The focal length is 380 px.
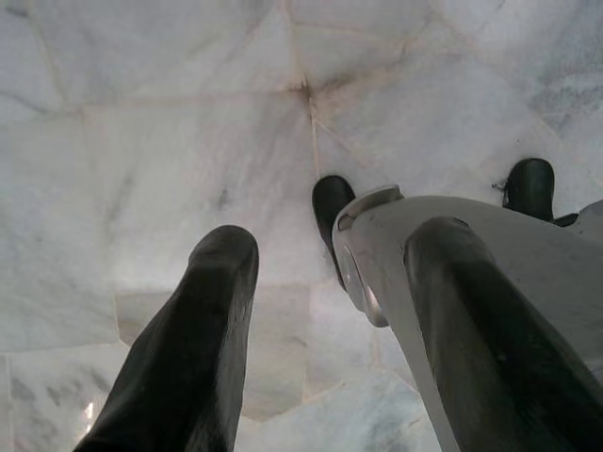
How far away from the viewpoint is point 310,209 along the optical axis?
2.005 feet

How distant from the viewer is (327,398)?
0.67 m

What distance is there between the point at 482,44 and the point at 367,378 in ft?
1.86

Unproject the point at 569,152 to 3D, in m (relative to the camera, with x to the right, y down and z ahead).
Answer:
(0.410, -0.123, 0.591)

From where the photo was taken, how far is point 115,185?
612 millimetres

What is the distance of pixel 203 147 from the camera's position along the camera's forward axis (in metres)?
0.60

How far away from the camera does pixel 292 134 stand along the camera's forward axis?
1.936 feet

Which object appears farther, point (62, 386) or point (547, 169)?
point (62, 386)

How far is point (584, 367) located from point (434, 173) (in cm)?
56.9

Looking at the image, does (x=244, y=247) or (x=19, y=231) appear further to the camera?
(x=19, y=231)

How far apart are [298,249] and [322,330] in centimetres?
14.9

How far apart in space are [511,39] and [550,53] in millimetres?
64

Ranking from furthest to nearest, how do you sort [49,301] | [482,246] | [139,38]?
[49,301], [139,38], [482,246]

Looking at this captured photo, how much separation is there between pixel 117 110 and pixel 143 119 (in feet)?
0.14

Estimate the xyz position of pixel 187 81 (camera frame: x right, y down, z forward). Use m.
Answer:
(-0.184, -0.230, 0.578)

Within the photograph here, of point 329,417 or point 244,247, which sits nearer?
point 244,247

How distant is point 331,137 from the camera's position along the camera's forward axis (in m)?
0.59

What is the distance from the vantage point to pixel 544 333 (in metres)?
0.06

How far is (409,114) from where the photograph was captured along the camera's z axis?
58.3 centimetres

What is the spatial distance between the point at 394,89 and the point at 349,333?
15.82 inches

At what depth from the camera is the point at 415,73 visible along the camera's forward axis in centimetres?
57.2

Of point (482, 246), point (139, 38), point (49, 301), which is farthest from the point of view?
point (49, 301)

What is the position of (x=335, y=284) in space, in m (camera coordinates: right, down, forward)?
(0.049, 0.090, 0.632)
